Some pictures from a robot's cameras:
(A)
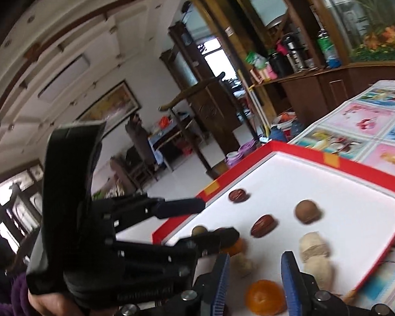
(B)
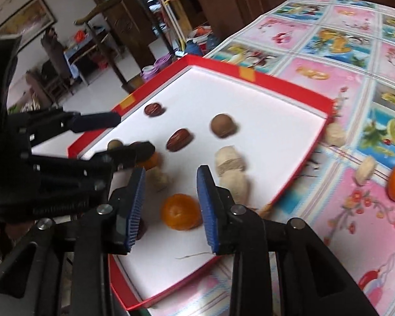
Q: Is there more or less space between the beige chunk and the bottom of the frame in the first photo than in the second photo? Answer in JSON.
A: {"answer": "less"}
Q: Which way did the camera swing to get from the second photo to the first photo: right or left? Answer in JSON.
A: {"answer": "left"}
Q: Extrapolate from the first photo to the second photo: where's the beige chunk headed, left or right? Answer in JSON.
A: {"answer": "left"}
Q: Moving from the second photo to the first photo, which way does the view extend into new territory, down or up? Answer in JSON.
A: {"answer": "up"}
